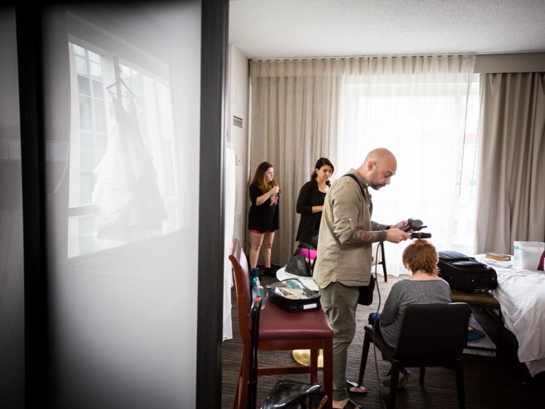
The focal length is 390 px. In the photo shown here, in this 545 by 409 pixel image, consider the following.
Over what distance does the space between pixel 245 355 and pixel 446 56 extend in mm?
4132

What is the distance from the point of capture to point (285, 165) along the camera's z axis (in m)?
4.86

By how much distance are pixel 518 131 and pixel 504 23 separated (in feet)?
4.62

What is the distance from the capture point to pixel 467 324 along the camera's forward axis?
1847 millimetres

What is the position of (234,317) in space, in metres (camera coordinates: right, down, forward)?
(-0.33, 0.99, 3.37)

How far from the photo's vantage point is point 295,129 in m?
4.82

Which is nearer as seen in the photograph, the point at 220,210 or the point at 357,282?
the point at 220,210

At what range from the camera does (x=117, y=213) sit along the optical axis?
53.2 inches

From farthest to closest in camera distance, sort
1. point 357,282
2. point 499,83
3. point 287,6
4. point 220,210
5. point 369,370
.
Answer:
point 499,83 → point 287,6 → point 369,370 → point 357,282 → point 220,210

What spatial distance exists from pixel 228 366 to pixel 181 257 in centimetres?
149

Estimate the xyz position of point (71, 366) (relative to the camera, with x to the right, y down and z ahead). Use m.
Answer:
(-0.76, 0.61, 1.45)

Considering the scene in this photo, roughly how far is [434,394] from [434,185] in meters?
2.84

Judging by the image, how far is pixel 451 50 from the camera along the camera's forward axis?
4.25 meters

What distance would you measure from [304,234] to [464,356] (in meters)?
1.84

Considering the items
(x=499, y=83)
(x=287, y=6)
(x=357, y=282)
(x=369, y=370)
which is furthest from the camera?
(x=499, y=83)

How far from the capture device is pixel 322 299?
2.06 metres

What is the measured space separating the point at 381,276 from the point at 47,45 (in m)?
4.17

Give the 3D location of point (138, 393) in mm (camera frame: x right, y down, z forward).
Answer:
(-491, 695, 1415)

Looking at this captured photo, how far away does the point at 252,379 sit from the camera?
1.40 m

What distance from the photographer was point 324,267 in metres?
2.01

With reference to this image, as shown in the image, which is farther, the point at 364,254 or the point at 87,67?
the point at 364,254

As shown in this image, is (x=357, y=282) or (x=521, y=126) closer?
(x=357, y=282)

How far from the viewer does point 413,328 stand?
180 centimetres
